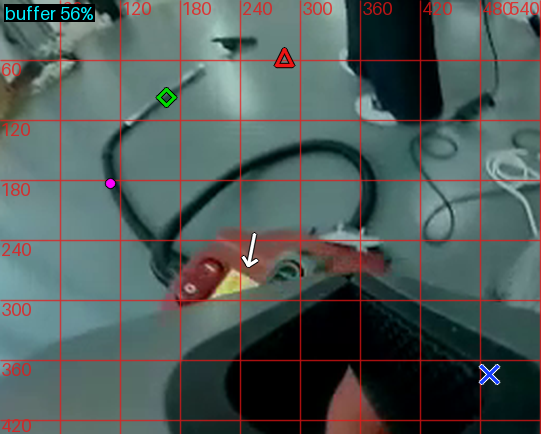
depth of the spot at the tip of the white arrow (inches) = 13.7
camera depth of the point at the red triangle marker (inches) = 53.3
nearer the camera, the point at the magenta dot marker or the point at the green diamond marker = point at the magenta dot marker
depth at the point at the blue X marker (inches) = 2.2
